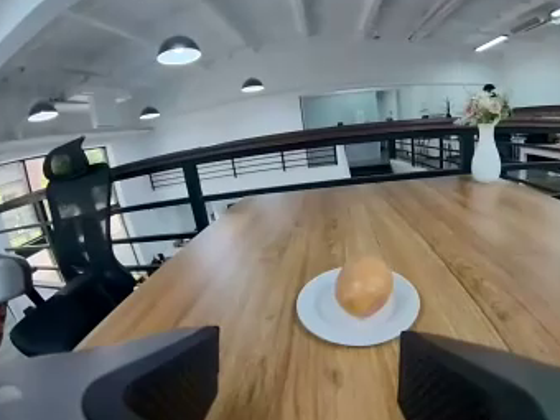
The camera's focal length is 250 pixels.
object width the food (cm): 7
